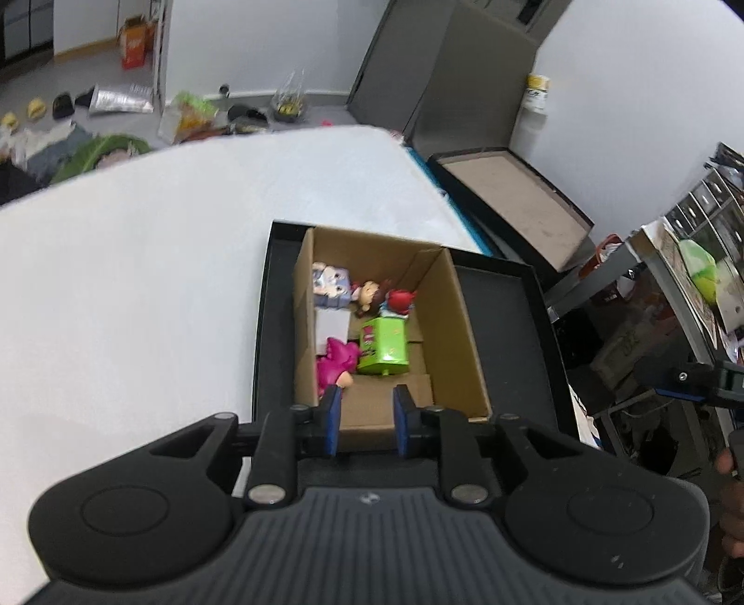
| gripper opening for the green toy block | 48 millimeters |
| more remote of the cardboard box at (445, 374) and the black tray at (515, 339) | the black tray |
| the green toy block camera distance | 352 millimeters |
